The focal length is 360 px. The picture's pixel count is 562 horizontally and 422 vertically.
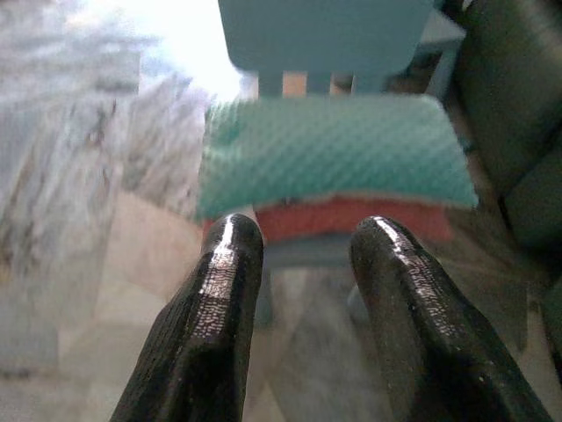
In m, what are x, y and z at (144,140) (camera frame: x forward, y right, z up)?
(1.282, -0.501, 0.243)

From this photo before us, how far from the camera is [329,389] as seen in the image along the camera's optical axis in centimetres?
80.0

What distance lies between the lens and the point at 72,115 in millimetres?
1356

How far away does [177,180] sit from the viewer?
116.4 centimetres

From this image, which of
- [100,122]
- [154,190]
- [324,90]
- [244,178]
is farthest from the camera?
[100,122]

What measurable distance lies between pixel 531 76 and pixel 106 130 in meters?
1.341

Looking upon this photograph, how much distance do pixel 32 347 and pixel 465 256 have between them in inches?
44.75

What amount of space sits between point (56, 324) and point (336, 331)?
0.687 m

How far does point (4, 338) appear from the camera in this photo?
85.1 centimetres

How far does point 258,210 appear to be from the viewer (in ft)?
1.893

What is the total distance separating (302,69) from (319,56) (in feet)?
0.129

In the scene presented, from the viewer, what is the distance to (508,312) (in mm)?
903

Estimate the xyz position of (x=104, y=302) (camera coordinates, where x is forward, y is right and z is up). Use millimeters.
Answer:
(903, -457, -242)

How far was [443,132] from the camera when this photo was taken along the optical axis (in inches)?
23.31

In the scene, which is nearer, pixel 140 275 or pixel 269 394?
pixel 269 394

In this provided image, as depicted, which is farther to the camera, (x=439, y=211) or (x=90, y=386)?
(x=90, y=386)

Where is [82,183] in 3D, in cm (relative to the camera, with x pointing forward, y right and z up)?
(114.9, -65.2, 7.9)

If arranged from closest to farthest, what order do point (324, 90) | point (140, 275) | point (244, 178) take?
1. point (244, 178)
2. point (324, 90)
3. point (140, 275)

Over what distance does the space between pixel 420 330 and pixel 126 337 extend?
93.5cm

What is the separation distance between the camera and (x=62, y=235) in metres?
1.023

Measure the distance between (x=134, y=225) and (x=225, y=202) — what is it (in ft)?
2.016

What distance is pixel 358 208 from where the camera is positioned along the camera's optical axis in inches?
23.85
